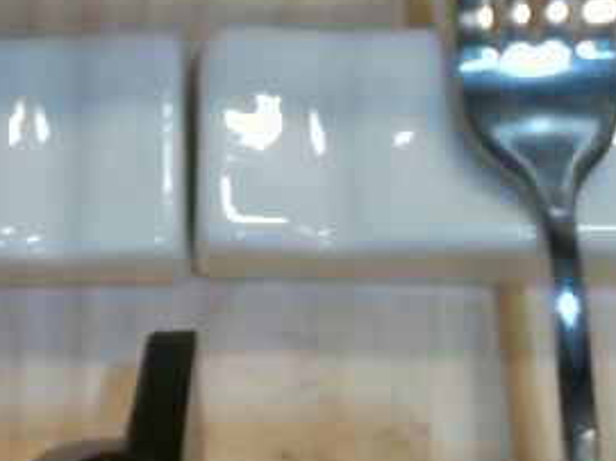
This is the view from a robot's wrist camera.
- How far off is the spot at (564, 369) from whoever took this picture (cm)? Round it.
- Its depth is about 24 cm.
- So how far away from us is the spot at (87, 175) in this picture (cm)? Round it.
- It's 23 cm away.
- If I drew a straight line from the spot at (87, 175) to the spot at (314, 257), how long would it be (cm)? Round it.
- The distance is about 4 cm.
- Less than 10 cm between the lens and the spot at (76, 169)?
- no
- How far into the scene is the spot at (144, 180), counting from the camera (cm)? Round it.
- Close to 23 cm.
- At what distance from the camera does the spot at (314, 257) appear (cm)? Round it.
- Maybe 23 cm.
